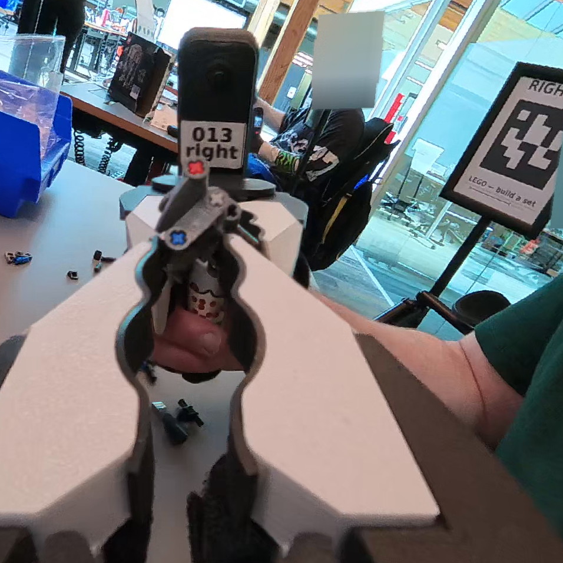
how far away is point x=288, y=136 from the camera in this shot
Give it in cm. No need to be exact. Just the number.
215
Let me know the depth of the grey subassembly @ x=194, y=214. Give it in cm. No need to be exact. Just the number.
14
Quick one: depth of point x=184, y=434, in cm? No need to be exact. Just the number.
29
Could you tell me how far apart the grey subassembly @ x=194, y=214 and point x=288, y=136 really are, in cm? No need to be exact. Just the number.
211
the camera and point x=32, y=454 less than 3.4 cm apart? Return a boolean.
false
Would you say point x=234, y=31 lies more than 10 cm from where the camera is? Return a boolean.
true
